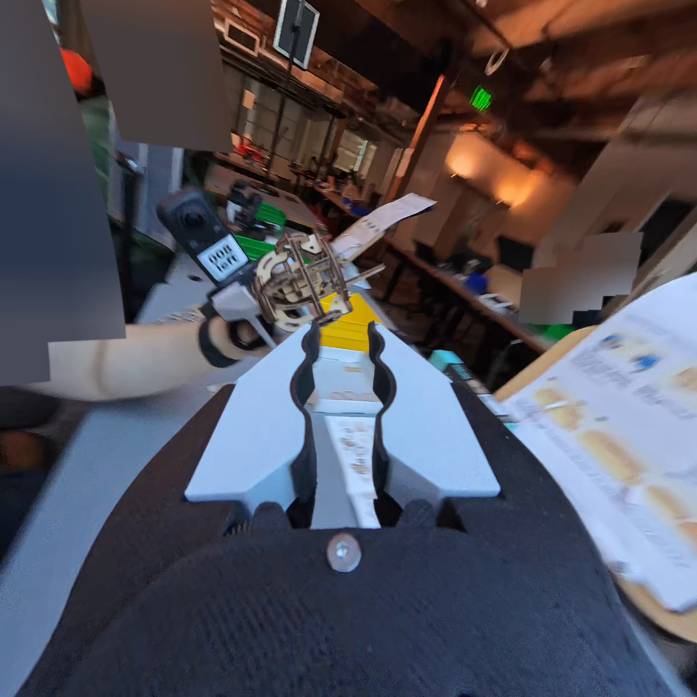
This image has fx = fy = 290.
Give the depth of the instruction booklet at (603, 414) relative to the camera.
A) 0.4 meters
B) 1.2 meters
C) 0.7 meters
D) 2.0 meters
=> A
Looking at this photo, what's the depth of pixel (435, 342)?
A) 12.8 meters
B) 6.1 meters
C) 2.9 meters
=> C
Which lies at a shorter distance from the camera: the model at (299, 283) or pixel (386, 36)?
A) pixel (386, 36)
B) the model at (299, 283)
=> B
Which one's nearer, pixel (229, 483) or pixel (639, 127)?
A) pixel (639, 127)
B) pixel (229, 483)
=> B
I'd like to know the distance between the instruction booklet at (603, 414) and the model at (299, 283).
A) 2.8 meters
B) 1.5 meters
C) 0.5 meters
D) 0.9 meters
=> C
Depth to pixel (75, 26), please.
A) 7.3 meters
B) 4.2 meters
=> B
Which one is more distant from the lens: pixel (499, 694) or pixel (354, 62)?
A) pixel (354, 62)
B) pixel (499, 694)
=> A
